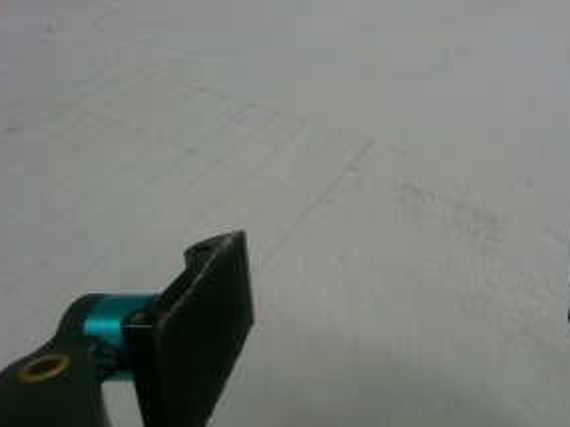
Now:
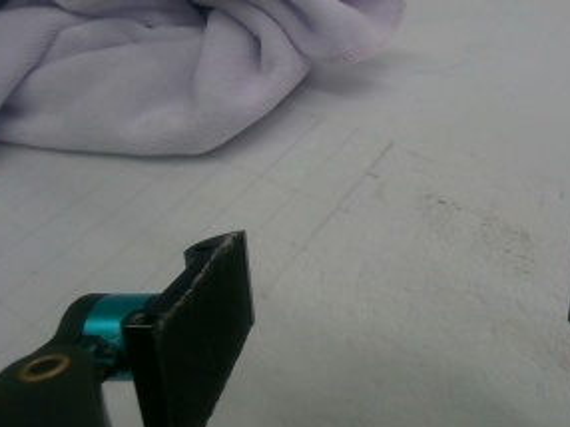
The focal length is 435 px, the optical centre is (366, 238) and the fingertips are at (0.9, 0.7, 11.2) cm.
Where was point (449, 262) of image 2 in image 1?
[423, 244]
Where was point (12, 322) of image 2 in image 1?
[21, 307]
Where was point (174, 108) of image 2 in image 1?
[167, 113]
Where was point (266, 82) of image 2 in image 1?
[253, 87]
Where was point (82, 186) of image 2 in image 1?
[85, 186]
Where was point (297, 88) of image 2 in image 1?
[284, 93]
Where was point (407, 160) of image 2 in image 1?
[386, 155]
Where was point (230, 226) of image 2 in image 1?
[221, 219]
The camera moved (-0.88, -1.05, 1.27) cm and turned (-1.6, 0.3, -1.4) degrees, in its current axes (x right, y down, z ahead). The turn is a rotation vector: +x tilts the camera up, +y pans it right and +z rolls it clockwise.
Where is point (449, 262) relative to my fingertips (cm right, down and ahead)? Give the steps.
Same point in image 1: (423, 244)
Lens distortion: small
Without the rotation = (423, 244) rotated by (1.6, -0.3, 1.4) degrees = (421, 233)
Disparity in y = 233 - 262 = -29 px
Pixels from centre = 233 - 238 = -5 px
Depth = (focal length * move down - pixels from centre * move ahead) / disparity = (435 * (-1.05) - (-5) * 1.27) / (-29) = (-456.75 - (-6.35)) / (-29) = -450.4 / (-29) = 15.5 cm
Right of the camera = (x - centre x) * depth / focal length = (449 - 366) * 15.5 / 435 = 3.0 cm
Down from the camera = (y - centre y) * depth / focal length = (262 - 238) * 15.5 / 435 = 0.9 cm
From the fingertips = (right, down, depth) - fingertips = (3.0, 0.9, 15.5) - (0.9, 0.7, 11.2) = (2.1, 0.2, 4.3) cm
Would closing now pinch that exact spot? no
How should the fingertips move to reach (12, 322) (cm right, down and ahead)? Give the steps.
Same point in image 1: (21, 307)
Lens distortion: small
Without the rotation = (21, 307) rotated by (1.6, -0.3, 1.4) degrees = (17, 286)
Disparity in y = 286 - 322 = -36 px
Pixels from centre = 286 - 238 = 48 px
Depth = (focal length * move down - pixels from centre * move ahead) / disparity = (435 * (-1.05) - 48 * 1.27) / (-36) = (-456.75 - 60.96) / (-36) = -517.71 / (-36) = 14.4 cm
Right of the camera = (x - centre x) * depth / focal length = (12 - 366) * 14.4 / 435 = -11.7 cm
Down from the camera = (y - centre y) * depth / focal length = (322 - 238) * 14.4 / 435 = 2.8 cm
From the fingertips = (right, down, depth) - fingertips = (-11.7, 2.8, 14.4) - (0.9, 0.7, 11.2) = (-12.6, 2.1, 3.2) cm
Would closing now pinch that exact spot? no
